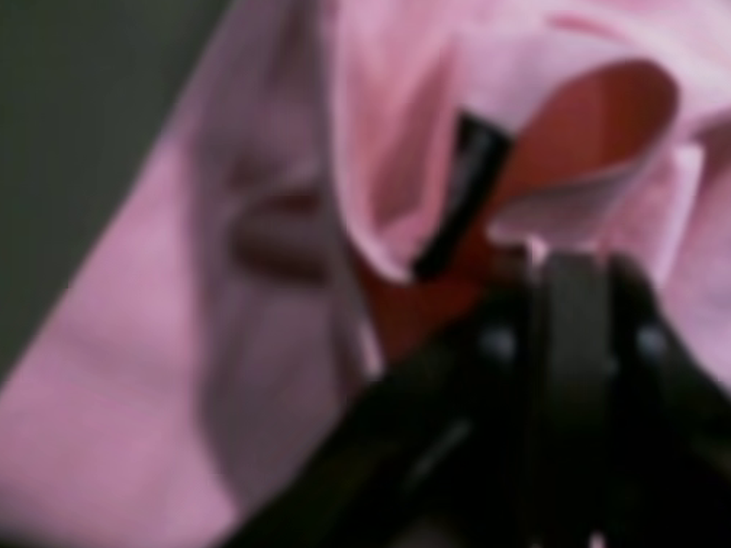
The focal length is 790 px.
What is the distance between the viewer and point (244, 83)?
157mm

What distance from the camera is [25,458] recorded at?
14.0 centimetres

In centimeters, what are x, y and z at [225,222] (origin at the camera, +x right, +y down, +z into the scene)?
(-2.4, -0.9, 15.2)

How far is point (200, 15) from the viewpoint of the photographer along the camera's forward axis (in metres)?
0.159

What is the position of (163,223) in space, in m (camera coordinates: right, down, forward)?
(-0.034, -0.008, 0.151)

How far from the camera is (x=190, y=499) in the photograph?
0.142 meters

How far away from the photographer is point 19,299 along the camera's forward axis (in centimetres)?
14.4

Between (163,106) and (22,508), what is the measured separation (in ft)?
0.235

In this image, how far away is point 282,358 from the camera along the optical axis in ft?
0.488

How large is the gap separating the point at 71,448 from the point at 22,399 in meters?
0.011

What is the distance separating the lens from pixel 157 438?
14.3 cm

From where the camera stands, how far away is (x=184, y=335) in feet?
0.484

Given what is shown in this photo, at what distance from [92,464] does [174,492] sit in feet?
0.044

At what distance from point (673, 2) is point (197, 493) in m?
0.145

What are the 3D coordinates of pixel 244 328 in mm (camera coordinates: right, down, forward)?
(-20, 10, 149)

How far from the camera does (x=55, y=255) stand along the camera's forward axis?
0.147 m
